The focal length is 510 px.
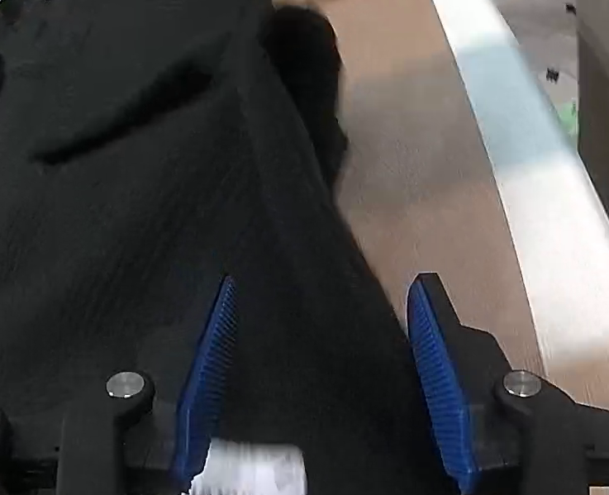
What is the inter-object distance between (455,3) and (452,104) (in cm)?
6.1

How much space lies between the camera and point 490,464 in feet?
0.230

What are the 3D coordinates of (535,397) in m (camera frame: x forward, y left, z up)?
(0.077, -0.038, -0.027)

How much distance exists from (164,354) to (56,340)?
0.491 ft

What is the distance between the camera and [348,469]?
0.473 feet

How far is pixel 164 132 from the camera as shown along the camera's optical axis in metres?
0.227

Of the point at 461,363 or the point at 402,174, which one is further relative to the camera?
the point at 402,174

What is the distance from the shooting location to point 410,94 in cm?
19.9

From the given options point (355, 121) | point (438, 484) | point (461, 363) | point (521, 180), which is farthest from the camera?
point (355, 121)

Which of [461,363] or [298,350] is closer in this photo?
[461,363]

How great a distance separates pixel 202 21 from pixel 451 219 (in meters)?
0.189

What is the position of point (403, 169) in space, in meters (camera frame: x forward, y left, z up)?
(0.187, -0.038, 0.029)

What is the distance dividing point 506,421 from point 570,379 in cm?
7.2

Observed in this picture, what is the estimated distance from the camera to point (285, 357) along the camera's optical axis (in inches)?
6.55

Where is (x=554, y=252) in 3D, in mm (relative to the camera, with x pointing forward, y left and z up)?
(149, -80, -4)

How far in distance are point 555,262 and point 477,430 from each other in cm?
9.2

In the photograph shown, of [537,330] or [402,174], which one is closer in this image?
[537,330]

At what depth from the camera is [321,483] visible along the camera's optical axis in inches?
5.73

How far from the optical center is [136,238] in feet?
0.680

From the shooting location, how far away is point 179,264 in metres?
0.200

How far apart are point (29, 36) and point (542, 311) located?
1.591ft

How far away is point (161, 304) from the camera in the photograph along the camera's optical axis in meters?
0.200

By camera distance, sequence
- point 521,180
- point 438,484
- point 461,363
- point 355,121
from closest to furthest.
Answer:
point 461,363 → point 438,484 → point 521,180 → point 355,121
